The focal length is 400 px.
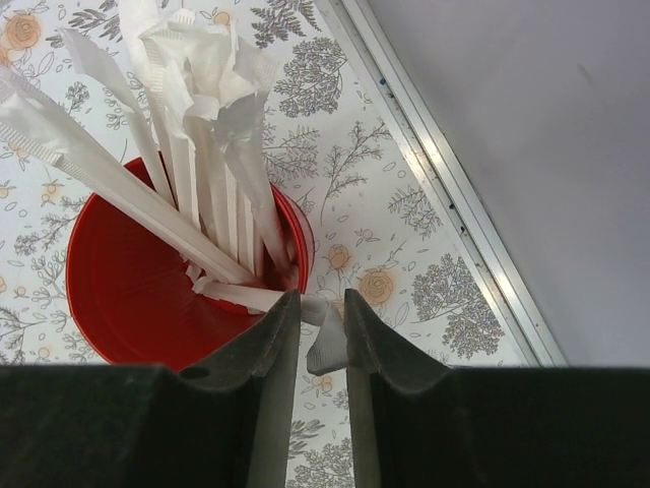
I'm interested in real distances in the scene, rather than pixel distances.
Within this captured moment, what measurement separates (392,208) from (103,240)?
211mm

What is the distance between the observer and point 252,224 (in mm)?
192

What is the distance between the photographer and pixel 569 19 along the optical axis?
0.168m

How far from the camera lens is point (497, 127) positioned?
26.3cm

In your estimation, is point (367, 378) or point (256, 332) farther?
point (256, 332)

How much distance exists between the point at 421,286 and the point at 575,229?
12.0cm

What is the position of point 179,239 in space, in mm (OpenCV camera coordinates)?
(-66, -4, 181)

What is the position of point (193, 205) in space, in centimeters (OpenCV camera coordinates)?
(-5.9, -1.9, 17.8)

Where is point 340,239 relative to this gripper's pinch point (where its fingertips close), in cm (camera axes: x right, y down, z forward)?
(1.4, -2.6, 17.5)

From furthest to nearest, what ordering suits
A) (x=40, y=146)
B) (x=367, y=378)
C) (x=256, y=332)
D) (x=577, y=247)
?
(x=577, y=247) > (x=40, y=146) > (x=256, y=332) > (x=367, y=378)

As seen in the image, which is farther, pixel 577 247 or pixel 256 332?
pixel 577 247

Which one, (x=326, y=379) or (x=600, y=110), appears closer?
(x=600, y=110)

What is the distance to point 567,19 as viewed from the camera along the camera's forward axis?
0.169 meters

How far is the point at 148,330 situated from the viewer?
0.676 feet

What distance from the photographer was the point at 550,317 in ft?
1.096

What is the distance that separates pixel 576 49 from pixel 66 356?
403 millimetres

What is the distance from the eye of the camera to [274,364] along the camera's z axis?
0.082 meters

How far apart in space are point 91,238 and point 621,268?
0.911ft

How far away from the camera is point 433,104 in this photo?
1.082 ft

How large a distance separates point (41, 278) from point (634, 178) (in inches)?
16.03

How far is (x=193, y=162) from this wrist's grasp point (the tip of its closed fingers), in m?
0.075

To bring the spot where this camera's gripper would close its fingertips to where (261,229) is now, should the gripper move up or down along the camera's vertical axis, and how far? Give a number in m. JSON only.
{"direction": "up", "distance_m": 0.028}

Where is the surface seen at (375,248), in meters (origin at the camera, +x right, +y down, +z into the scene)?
(0.040, 0.000, 0.325)

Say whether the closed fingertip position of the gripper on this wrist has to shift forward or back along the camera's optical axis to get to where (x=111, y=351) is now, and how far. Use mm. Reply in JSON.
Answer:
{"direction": "forward", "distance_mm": 31}

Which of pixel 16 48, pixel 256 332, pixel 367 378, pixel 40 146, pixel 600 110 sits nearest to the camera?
pixel 367 378

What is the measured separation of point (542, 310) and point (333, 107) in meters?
0.245

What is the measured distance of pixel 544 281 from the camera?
12.30 inches
